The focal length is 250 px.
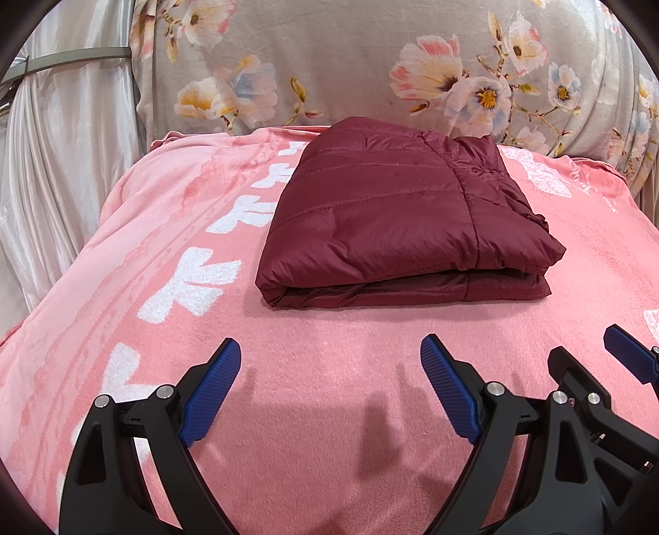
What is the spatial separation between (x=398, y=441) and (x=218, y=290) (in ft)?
0.625

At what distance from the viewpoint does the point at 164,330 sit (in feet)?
0.588

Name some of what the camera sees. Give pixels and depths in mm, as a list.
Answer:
- maroon quilted jacket (396, 218): 165 mm
- grey floral cover (371, 62): 419 mm
- pink blanket (313, 412): 127 mm

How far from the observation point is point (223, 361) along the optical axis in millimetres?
94

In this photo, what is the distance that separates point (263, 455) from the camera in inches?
4.13

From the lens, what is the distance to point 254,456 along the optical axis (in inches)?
4.10

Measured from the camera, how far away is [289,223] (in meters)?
0.190

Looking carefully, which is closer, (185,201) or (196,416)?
(196,416)

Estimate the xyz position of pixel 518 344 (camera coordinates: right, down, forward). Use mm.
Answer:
(138, 57, 141)

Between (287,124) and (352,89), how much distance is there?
196 mm

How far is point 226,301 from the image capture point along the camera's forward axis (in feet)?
0.672

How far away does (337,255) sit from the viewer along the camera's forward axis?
166mm

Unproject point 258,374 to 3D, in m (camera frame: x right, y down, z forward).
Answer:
(-0.045, 0.070, 0.149)

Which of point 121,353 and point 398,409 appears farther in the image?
point 121,353

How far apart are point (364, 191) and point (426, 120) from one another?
50.4 cm

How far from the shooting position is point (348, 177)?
0.206 meters

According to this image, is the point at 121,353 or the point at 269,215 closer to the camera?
the point at 121,353

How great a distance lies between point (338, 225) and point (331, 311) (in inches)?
2.53
